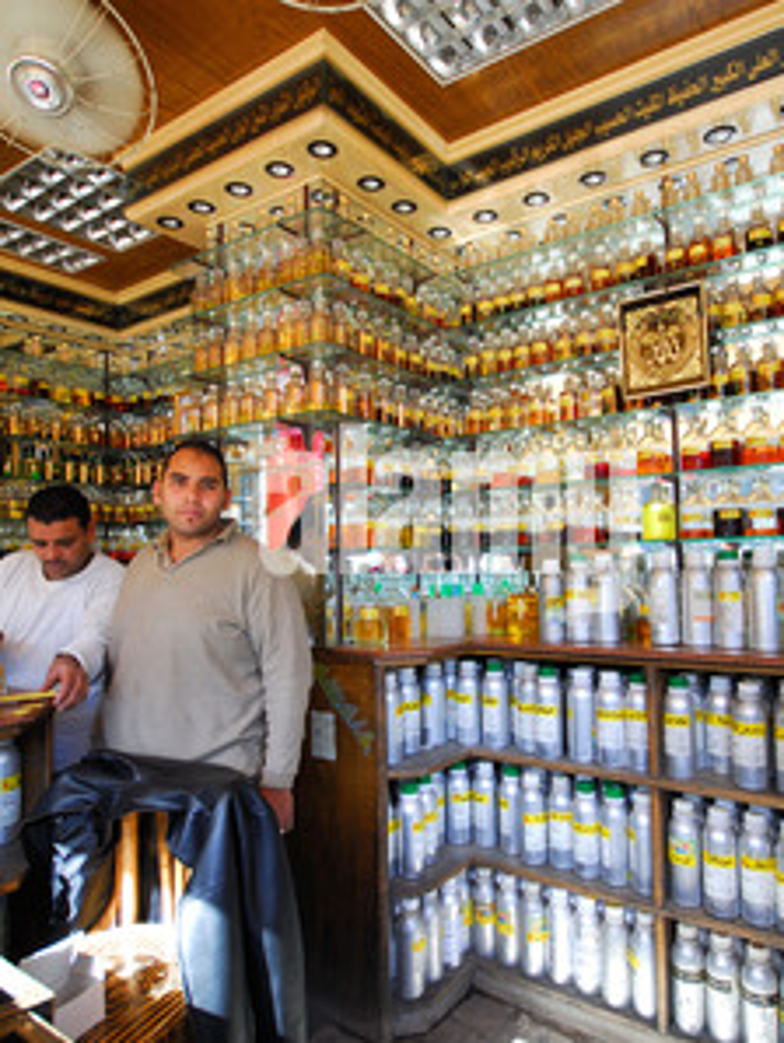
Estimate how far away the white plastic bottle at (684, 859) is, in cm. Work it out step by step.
Endpoints: (684, 797), (684, 907)
Real size: about 36.6 cm
Size in pixels = 907 - 797 = 110 px
Focal length: about 640 px
Depth = focal length * real size / size in pixels = 640 * 36.6 / 110 = 212.9 cm
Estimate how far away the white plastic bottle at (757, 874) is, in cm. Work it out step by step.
Endpoints: (757, 807), (757, 927)
Real size: about 37.4 cm
Size in pixels = 927 - 807 = 120 px
Depth = focal length * real size / size in pixels = 640 * 37.4 / 120 = 199.5 cm
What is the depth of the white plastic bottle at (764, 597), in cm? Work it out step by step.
Endpoints: (762, 551), (766, 654)
Real size: about 34.2 cm
Size in pixels = sqrt((766 - 762)^2 + (654 - 551)^2) = 103 px
Depth = focal length * real size / size in pixels = 640 * 34.2 / 103 = 212.5 cm
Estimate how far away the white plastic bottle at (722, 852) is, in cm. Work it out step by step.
Endpoints: (718, 800), (722, 919)
Real size: about 38.0 cm
Size in pixels = sqrt((722 - 718)^2 + (919 - 800)^2) = 119 px
Depth = focal length * real size / size in pixels = 640 * 38.0 / 119 = 204.4 cm
